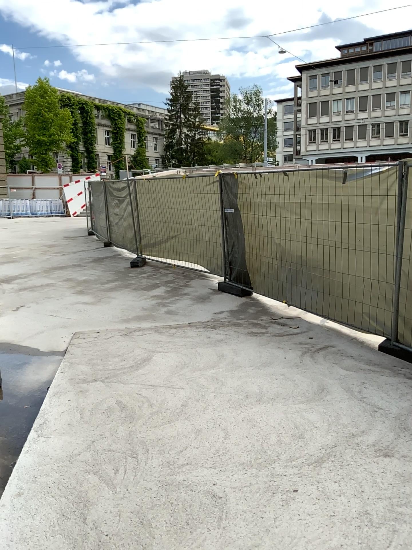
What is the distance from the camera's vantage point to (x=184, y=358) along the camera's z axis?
14.9 ft

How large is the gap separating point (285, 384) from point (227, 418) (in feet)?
2.63

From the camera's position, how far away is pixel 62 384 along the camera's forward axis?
3955 millimetres

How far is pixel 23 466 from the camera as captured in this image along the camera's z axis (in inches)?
105

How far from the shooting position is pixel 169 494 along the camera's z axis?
7.75 ft

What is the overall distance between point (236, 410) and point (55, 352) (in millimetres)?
2329

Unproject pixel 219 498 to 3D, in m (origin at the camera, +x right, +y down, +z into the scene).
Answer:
(0.06, 1.14, 2.32)

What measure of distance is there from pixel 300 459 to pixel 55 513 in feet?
4.46

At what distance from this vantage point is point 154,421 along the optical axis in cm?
320

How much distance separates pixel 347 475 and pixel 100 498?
1.33 meters

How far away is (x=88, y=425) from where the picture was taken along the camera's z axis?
3176 millimetres

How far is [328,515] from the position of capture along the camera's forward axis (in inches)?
86.0

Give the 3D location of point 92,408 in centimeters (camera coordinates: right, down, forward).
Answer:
(-87, 102, 345)

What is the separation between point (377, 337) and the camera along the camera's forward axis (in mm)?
4992

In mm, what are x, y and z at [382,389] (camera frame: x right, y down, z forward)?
(1406, 927, 3672)

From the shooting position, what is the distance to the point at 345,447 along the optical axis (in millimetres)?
2805
